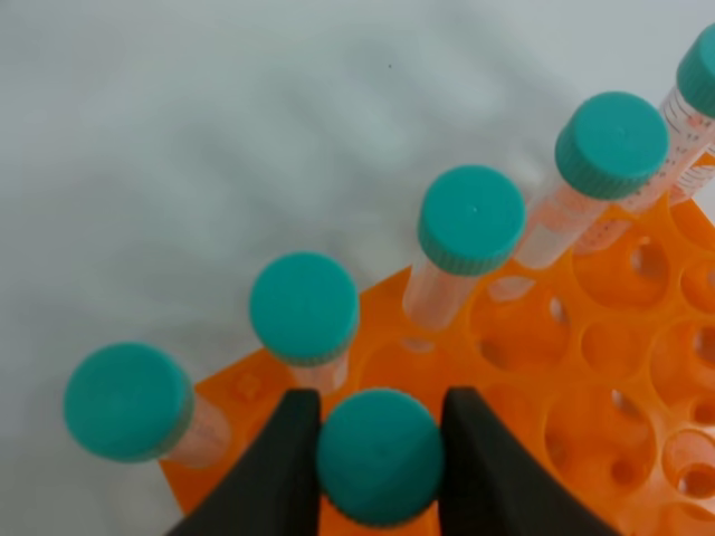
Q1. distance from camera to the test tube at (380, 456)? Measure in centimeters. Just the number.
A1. 10.8

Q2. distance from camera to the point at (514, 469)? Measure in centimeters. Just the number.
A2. 9.2

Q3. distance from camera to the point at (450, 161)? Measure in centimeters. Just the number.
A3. 24.9

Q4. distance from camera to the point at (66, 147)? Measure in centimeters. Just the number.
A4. 24.5

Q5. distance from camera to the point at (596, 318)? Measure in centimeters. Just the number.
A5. 19.0

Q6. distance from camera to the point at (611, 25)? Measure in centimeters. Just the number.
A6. 27.2

